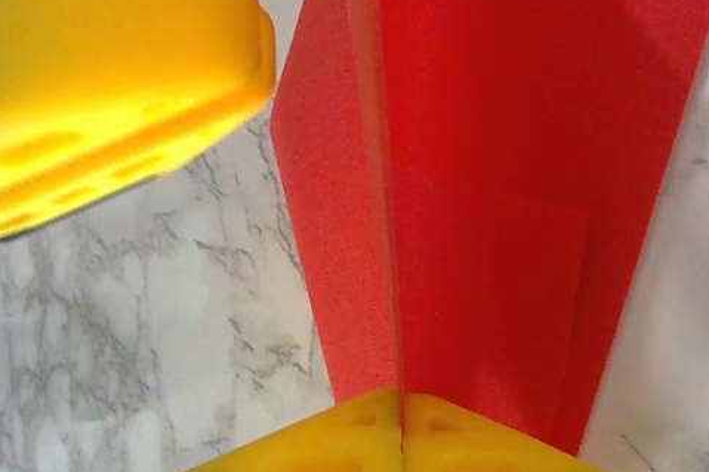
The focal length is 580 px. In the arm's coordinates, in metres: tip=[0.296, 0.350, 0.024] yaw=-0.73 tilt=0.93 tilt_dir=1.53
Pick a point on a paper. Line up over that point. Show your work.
Paper: pixel (518, 61)
Where the gripper would land: (441, 417)
Error right in the picture: about 0.021 m
Error up in the picture: about 0.058 m
Picture right, in the arm's axes = (cos(yaw), sin(yaw)) = (cos(-0.73), sin(-0.73)) = (0.745, -0.667)
Picture up, in the arm's axes = (-sin(yaw), cos(yaw)) = (0.667, 0.745)
Move = error right * picture right + error up * picture up = 0.021 * (0.745, -0.667) + 0.058 * (0.667, 0.745) = (0.054, 0.029) m
Target = tip + move = (0.296, 0.350) + (0.054, 0.029) = (0.350, 0.379) m
Distance to move = sqrt(0.054^2 + 0.029^2) = 0.061 m
Lined up before moving (within 0.02 m)? 0.061 >= 0.02, so no
